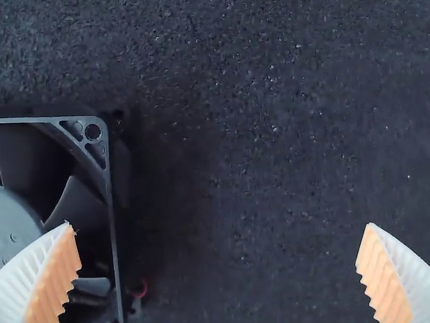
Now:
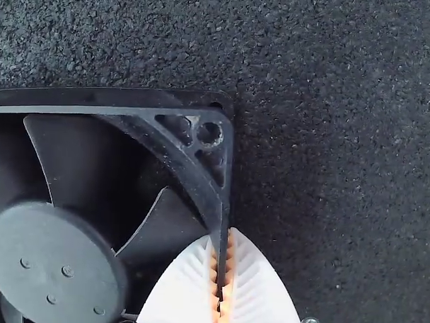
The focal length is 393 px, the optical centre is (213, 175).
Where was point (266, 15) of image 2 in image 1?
[155, 39]
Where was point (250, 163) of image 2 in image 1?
[150, 154]
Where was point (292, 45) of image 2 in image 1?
[176, 60]
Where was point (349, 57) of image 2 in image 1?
[224, 64]
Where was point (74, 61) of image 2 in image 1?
[24, 85]
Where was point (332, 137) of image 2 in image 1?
[215, 130]
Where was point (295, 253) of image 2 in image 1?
[197, 228]
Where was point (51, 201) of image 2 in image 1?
[2, 185]
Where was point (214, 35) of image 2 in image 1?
[118, 58]
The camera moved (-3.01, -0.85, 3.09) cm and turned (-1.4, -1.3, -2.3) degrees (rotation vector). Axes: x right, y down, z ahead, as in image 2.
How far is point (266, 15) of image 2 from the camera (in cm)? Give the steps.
Match in image 1: (155, 39)
Lens distortion: too large to triangulate
Depth ≈ 9.8 cm
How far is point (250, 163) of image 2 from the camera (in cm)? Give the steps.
Match in image 1: (150, 154)
Lens distortion: small
Corrected for the turn = (150, 154) rotated by (1.4, 1.3, 2.3) degrees = (160, 142)
Disparity in x = 160 - 250 = -90 px
Pixels from centre = 160 - 213 = -53 px
Depth = (focal length · move right - pixels from centre · move ahead) / disparity = (393 · (-3.01) - (-53) · 3.09) / (-90) = (-1182.93 - (-163.77)) / (-90) = -1019.16 / (-90) = 11.3 cm
